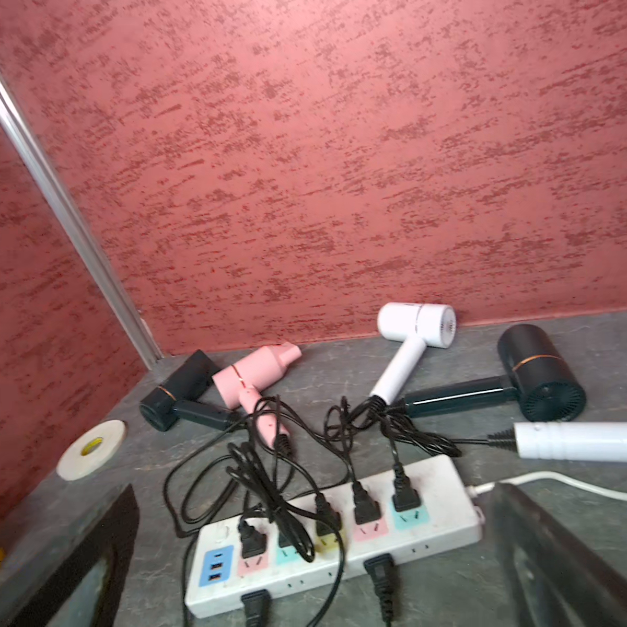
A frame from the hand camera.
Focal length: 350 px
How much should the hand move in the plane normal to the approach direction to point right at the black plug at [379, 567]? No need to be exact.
6 cm to the right / 25 cm down.
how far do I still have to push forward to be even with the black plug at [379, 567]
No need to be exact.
13 cm.
